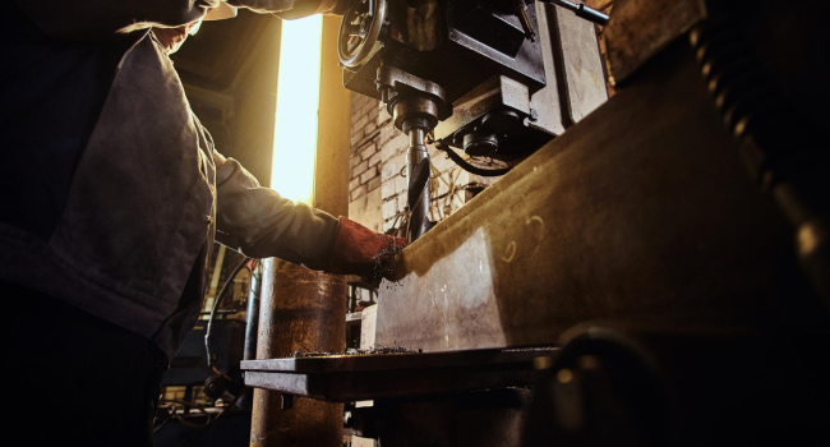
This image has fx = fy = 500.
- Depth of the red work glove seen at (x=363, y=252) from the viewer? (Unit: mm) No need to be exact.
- Its depth is about 1042 millimeters.
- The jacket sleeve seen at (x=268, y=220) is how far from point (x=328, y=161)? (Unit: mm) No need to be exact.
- That's roughly 519 millimeters.
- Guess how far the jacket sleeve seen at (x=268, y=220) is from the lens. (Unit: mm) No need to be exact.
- 1025 millimeters.
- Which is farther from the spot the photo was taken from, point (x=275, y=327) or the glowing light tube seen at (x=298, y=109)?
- The glowing light tube seen at (x=298, y=109) is the farther one.
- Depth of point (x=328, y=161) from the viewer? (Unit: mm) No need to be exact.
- Somewhere near 1509 millimeters.
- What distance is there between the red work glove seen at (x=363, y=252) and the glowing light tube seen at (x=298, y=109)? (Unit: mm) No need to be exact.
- Close to 681 millimeters.
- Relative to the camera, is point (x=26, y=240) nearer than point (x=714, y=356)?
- no
